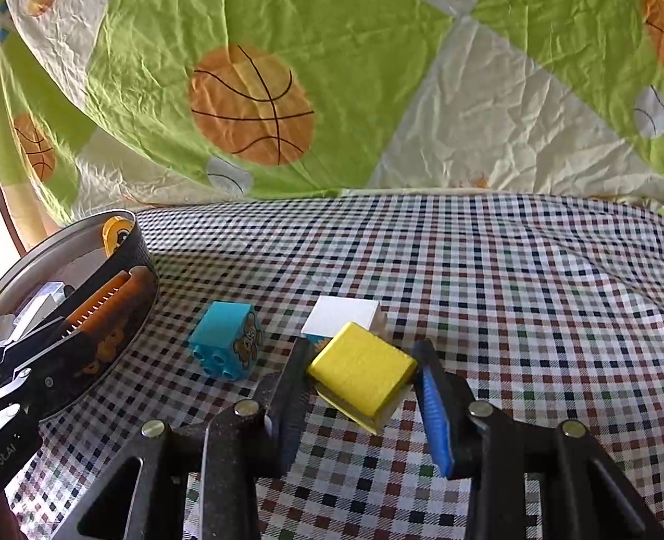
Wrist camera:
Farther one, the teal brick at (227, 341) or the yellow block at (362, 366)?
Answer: The teal brick sits farther back.
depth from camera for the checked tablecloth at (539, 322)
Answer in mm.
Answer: It's 185 millimeters away.
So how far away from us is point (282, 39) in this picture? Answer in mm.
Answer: It's 269 millimeters away.
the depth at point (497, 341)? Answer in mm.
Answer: I'd estimate 182 millimeters.
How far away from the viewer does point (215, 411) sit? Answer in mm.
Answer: The depth is 172 millimeters.
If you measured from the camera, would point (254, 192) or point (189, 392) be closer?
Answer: The closer one is point (189, 392).
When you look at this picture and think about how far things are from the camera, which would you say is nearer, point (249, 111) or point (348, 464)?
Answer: Going with point (348, 464).
